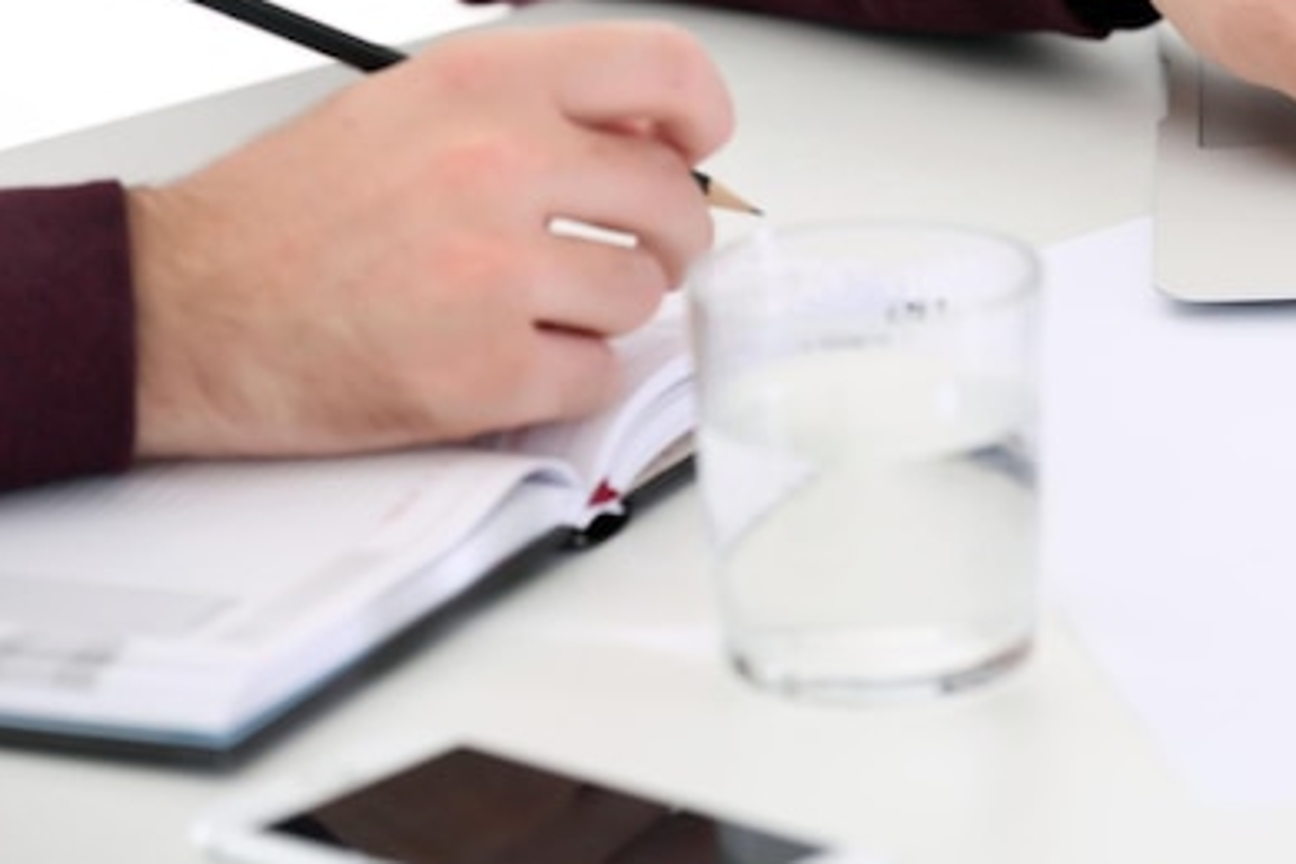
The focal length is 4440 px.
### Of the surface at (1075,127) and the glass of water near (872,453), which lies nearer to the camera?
The glass of water near (872,453).

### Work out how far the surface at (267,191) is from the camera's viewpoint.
~0.945 m.

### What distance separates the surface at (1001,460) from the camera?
~0.857 m.

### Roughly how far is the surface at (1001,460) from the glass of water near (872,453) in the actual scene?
~0.026 m.

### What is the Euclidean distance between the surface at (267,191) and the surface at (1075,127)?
~0.273 m.

